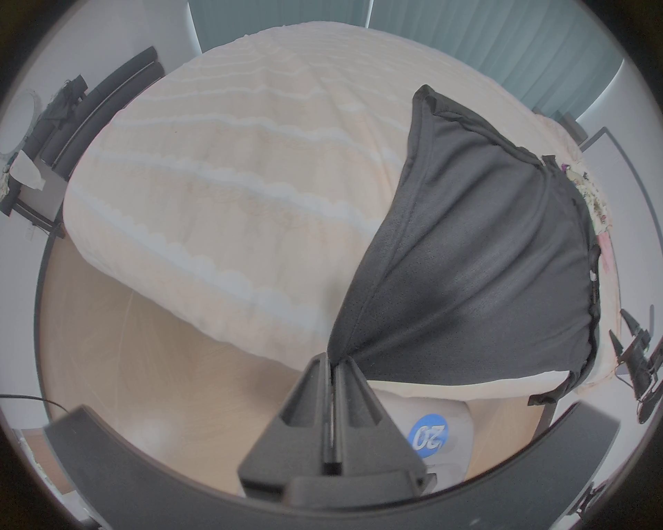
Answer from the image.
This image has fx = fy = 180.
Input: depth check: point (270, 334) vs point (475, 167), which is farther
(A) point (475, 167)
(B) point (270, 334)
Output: (A) point (475, 167)
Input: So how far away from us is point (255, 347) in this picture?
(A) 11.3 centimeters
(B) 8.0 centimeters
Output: (A) 11.3 centimeters
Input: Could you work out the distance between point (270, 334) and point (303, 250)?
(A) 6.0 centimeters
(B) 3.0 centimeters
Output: (A) 6.0 centimeters
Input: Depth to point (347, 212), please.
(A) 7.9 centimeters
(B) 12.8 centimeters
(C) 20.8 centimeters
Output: (B) 12.8 centimeters
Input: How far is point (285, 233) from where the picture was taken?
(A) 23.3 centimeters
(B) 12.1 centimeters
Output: (B) 12.1 centimeters
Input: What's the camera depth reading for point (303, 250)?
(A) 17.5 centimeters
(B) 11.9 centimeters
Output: (B) 11.9 centimeters
